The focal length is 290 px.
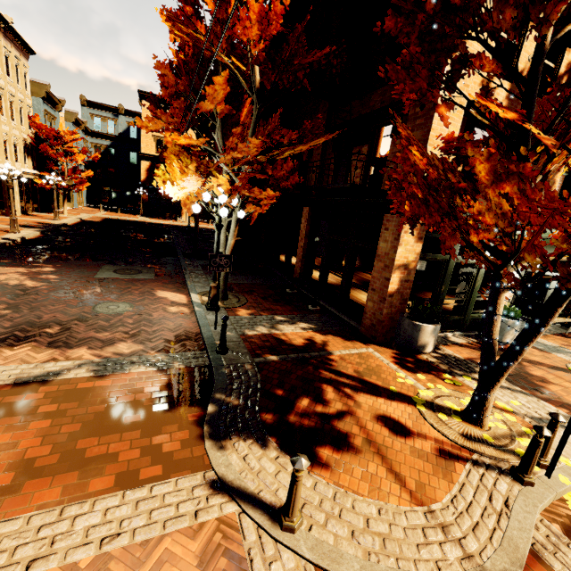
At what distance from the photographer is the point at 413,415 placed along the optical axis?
5164 mm

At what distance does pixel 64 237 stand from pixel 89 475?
18696mm

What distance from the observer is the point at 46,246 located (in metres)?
14.6

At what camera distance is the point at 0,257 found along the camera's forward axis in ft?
38.4

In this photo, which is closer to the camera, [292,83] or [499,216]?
[499,216]

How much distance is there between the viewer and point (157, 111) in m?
8.68

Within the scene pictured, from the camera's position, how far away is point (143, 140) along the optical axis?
120 feet

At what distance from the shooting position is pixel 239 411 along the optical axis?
15.6ft

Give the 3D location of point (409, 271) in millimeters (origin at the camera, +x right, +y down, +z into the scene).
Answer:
(3356, -376, 7754)

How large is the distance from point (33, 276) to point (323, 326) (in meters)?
10.2

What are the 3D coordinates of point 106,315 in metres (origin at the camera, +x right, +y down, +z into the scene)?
(-4.87, 0.81, 7.77)

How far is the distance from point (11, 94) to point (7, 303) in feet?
80.6

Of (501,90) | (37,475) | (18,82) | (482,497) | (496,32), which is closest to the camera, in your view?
(37,475)

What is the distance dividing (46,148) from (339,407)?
31.3 m

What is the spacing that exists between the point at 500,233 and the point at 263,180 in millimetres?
15555

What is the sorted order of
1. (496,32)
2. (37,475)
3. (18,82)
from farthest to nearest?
(18,82)
(496,32)
(37,475)

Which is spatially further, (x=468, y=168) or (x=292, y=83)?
(x=292, y=83)

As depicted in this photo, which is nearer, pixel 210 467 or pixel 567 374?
pixel 210 467

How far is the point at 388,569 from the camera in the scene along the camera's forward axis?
113 inches

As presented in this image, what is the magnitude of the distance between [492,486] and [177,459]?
14.1ft

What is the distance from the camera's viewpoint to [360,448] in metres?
4.38

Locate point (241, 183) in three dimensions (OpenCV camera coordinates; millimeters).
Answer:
(-1029, -2380, 6652)

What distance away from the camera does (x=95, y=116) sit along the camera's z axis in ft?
141
